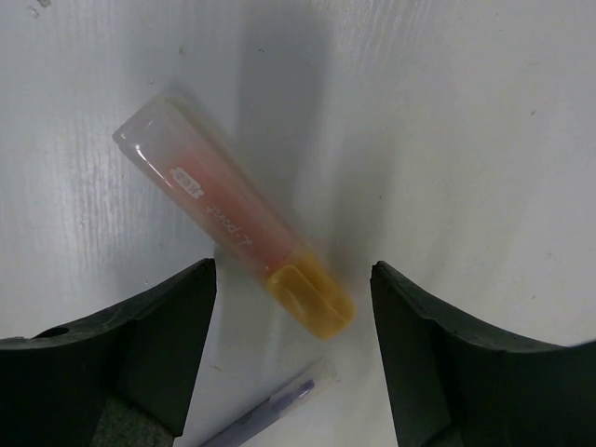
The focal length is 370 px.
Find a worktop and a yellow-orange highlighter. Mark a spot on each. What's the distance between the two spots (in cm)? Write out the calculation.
Worktop: at (447, 112), depth ≈ 13.3 cm
Yellow-orange highlighter: at (233, 219), depth ≈ 13.5 cm
Offset across the image ≈ 8.8 cm
Depth offset = 13.5 - 13.3 = 0.2 cm
Distance = sqrt(offset across the image^2 + depth offset^2) = sqrt(8.8^2 + 0.2^2) = 8.8 cm
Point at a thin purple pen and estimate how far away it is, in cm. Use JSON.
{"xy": [270, 410], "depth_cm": 19.2}
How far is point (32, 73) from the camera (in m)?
0.117
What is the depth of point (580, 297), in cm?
18.1
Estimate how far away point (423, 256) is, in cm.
16.1
